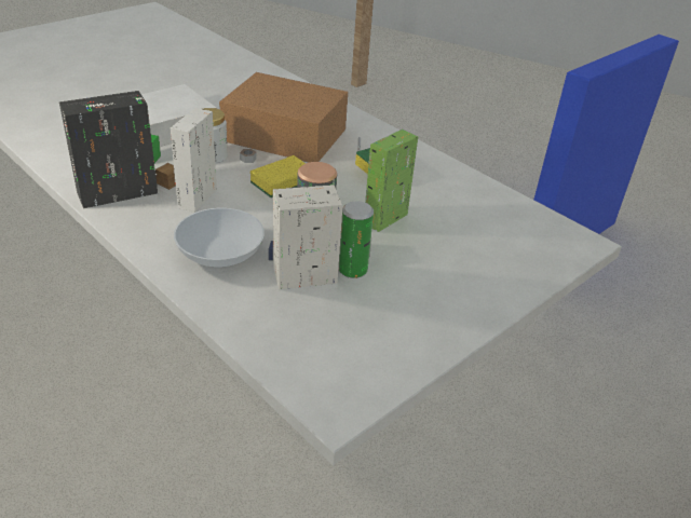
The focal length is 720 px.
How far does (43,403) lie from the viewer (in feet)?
6.389

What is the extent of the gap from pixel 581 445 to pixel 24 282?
1.788 metres

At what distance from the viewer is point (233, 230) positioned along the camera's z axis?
4.388 ft

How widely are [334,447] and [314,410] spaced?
6.9cm

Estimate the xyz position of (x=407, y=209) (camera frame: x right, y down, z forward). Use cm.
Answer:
(12.4, -9.8, 142.6)

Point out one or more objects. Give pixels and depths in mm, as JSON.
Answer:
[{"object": "bowl", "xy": [218, 236], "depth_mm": 1331}, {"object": "sponge", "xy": [276, 175], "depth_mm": 1469}, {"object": "can", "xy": [355, 239], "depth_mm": 1208}, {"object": "box", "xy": [109, 148], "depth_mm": 1338}]

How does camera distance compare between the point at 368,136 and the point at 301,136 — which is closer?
the point at 301,136

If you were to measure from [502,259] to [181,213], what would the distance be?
2.039ft

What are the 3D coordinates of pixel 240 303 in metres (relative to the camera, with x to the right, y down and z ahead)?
(-0.176, 0.075, 1.194)

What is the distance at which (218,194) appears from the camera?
145.3 cm

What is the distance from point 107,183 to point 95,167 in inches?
1.68

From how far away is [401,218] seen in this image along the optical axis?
1.422 meters

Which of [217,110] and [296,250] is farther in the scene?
[217,110]

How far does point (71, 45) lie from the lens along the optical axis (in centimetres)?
201.4

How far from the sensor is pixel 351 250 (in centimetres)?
122.4

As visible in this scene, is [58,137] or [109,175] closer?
[109,175]

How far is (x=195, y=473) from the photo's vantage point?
180.0 cm

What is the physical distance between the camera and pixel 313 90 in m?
1.645
